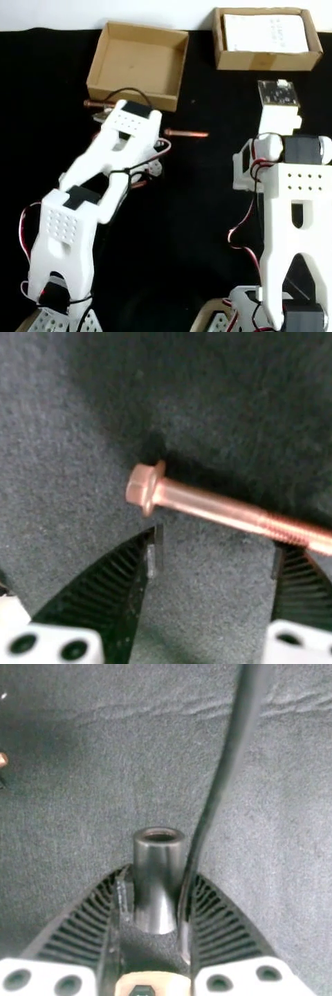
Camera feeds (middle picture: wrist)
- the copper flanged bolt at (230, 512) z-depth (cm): 10.4
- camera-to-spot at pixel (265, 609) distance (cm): 14.1
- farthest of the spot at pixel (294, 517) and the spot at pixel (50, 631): spot at pixel (294, 517)
